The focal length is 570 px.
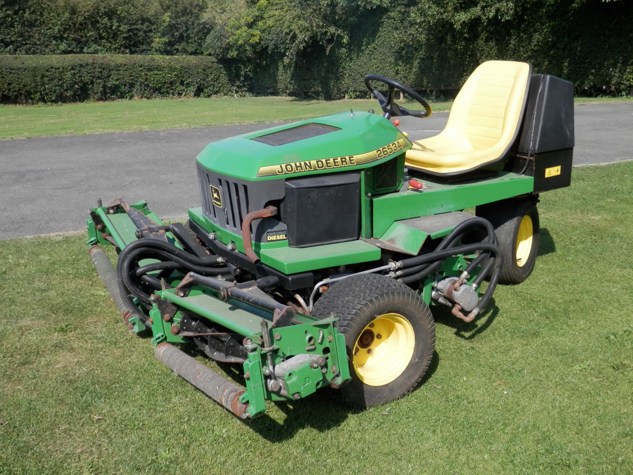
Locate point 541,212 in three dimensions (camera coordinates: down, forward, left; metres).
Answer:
(-0.32, 7.13, -2.84)

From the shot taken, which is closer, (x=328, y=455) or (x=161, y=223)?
(x=328, y=455)

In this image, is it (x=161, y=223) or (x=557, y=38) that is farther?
(x=557, y=38)

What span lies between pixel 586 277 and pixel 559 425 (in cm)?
237

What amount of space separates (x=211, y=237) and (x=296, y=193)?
2.57ft

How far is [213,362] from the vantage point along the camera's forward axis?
380 cm

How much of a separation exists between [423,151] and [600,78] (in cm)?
1577

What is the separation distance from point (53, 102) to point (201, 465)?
2531 cm

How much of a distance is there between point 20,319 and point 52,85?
75.5 ft

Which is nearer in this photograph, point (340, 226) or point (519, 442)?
point (519, 442)

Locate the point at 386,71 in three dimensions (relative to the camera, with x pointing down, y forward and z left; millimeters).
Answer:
(-6804, 23172, -2885)

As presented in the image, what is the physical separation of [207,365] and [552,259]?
3.65 m

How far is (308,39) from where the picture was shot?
23.8m

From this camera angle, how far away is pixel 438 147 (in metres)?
4.93

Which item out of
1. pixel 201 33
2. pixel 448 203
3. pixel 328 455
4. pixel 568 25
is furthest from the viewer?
pixel 201 33

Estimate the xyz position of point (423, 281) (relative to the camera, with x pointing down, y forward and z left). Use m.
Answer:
(0.31, 3.96, -0.75)

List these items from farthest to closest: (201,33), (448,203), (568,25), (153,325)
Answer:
(201,33), (568,25), (448,203), (153,325)

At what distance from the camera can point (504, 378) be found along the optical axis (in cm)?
363

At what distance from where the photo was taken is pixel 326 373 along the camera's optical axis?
113 inches

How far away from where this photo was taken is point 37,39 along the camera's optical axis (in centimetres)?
3017

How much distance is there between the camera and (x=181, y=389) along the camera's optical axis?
11.5 ft

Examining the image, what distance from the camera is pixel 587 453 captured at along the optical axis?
2951mm

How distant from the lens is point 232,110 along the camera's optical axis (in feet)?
64.8
